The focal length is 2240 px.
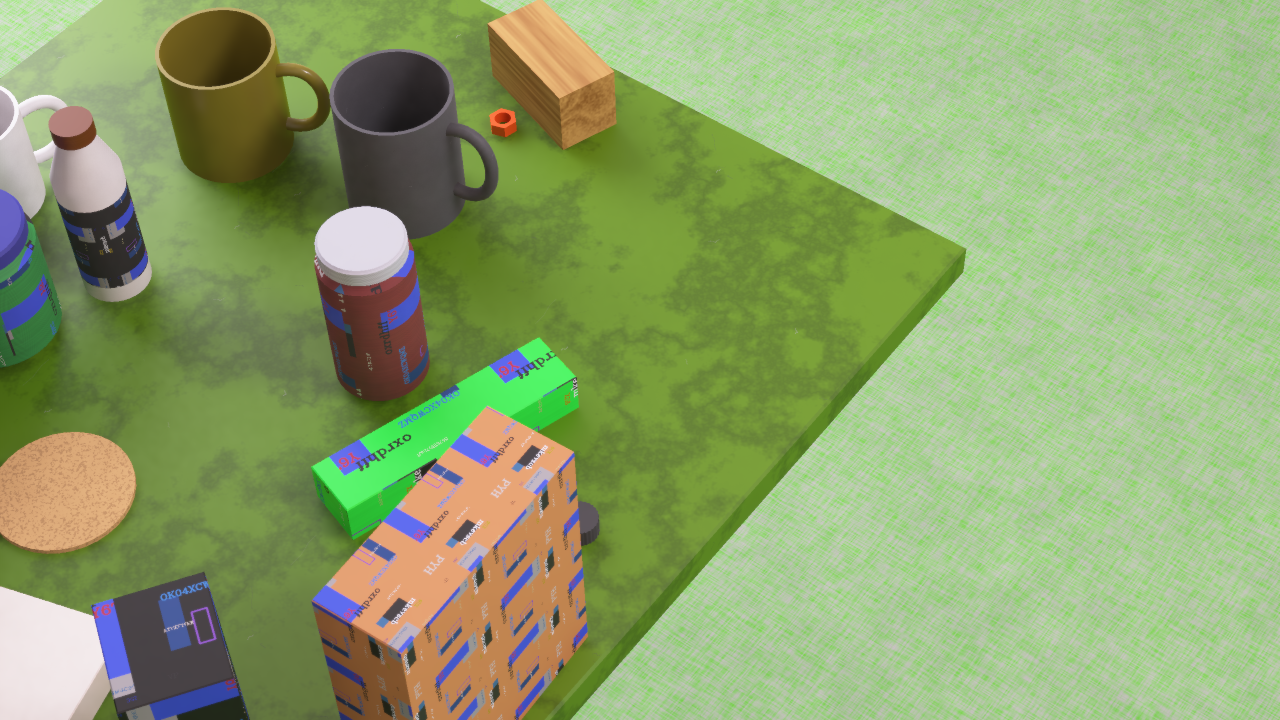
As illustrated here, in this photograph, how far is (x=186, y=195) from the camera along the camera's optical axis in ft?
5.592

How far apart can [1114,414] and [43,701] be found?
4.619ft

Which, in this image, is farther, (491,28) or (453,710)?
(491,28)

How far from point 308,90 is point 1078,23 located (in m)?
1.388

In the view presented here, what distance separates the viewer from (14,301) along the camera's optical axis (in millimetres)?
1554

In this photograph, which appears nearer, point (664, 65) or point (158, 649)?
point (158, 649)

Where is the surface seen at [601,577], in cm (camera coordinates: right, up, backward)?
(-2.5, -14.3, -147.6)

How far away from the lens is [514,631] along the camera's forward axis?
4.380 ft

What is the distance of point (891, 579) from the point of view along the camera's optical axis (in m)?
2.340

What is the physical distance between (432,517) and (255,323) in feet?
1.338

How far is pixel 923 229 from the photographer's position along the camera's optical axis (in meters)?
1.665

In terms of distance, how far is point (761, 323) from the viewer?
1.611 meters

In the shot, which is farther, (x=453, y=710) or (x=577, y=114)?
(x=577, y=114)

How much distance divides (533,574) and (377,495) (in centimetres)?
19.9

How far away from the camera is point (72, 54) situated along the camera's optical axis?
1.807 metres

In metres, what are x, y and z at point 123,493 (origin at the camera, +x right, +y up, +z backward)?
(-0.350, -0.091, -1.523)

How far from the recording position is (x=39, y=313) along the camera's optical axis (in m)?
1.583
